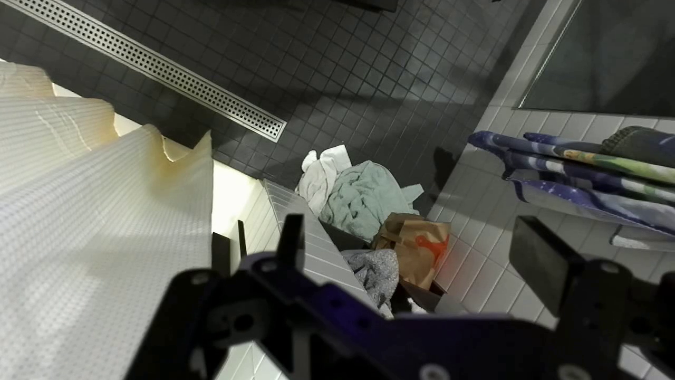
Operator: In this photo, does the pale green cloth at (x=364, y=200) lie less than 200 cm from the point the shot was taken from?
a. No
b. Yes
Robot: b. Yes
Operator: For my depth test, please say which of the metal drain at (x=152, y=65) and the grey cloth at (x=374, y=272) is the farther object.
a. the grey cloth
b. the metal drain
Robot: b. the metal drain
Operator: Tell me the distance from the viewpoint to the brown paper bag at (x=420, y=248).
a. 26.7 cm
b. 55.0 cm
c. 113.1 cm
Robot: c. 113.1 cm
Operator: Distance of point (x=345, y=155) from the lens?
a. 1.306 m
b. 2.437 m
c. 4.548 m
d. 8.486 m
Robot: a. 1.306 m
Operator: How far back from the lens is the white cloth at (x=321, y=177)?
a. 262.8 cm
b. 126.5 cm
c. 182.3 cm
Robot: b. 126.5 cm
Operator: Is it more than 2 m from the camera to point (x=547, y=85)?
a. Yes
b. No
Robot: b. No
